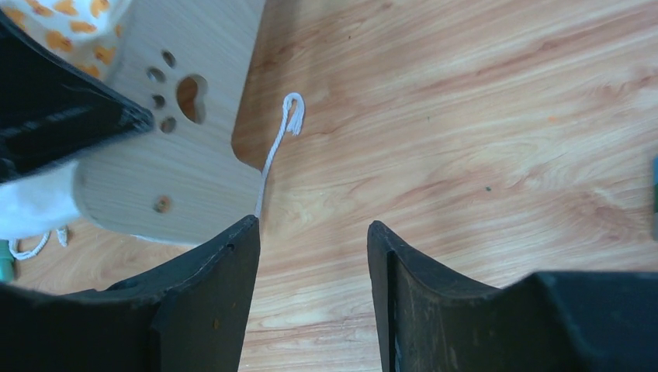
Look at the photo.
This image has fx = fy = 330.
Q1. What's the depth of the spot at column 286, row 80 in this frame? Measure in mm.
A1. approximately 381 mm

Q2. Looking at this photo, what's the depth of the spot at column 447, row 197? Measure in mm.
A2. approximately 280 mm

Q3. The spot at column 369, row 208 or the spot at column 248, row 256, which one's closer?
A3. the spot at column 248, row 256

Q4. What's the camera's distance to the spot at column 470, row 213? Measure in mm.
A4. approximately 269 mm

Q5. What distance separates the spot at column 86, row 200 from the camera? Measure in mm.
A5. approximately 193 mm

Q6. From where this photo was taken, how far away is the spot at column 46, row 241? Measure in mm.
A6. approximately 499 mm

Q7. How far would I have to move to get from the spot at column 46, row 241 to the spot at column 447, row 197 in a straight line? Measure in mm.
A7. approximately 575 mm

